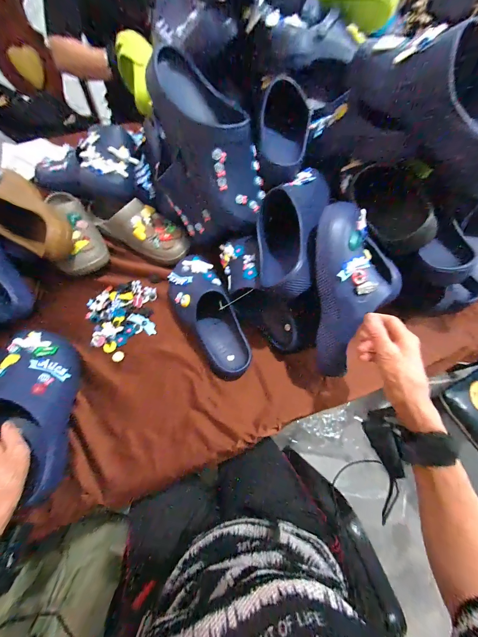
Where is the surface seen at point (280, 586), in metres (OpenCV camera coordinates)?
(0.035, 0.226, 0.204)

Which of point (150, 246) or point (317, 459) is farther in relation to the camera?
point (317, 459)

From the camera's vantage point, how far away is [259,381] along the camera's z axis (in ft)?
1.571

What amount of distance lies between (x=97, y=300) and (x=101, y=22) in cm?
103.3

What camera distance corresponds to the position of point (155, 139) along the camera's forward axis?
1.782 ft

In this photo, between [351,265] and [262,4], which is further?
[262,4]

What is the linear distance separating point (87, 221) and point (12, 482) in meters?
0.522

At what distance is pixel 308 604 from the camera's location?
0.190 metres

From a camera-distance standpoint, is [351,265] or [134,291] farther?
[134,291]

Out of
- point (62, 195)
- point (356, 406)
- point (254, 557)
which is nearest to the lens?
point (254, 557)

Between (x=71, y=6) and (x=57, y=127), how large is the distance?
0.476m

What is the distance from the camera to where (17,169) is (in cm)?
70.5

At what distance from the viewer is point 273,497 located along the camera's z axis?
46.1cm

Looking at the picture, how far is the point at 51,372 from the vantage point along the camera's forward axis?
1.394 ft

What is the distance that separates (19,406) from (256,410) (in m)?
0.379

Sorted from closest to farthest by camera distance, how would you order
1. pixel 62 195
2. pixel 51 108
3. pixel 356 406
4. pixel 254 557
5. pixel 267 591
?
pixel 267 591, pixel 254 557, pixel 62 195, pixel 356 406, pixel 51 108

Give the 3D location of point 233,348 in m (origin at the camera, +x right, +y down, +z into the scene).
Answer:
(-0.012, 0.061, 0.491)

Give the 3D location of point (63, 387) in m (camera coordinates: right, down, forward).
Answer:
(-0.308, 0.121, 0.425)

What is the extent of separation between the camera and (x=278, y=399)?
1.496ft

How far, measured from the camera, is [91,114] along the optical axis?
1210 mm

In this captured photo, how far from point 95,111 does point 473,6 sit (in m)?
1.697

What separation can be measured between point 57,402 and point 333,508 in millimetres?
598

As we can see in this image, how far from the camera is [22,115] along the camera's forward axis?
1016mm
